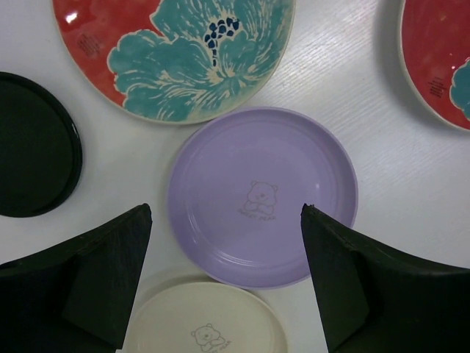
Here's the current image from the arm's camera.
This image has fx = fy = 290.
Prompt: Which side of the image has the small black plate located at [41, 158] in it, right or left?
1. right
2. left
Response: 2.

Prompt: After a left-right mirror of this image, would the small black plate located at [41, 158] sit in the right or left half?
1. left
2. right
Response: 2.

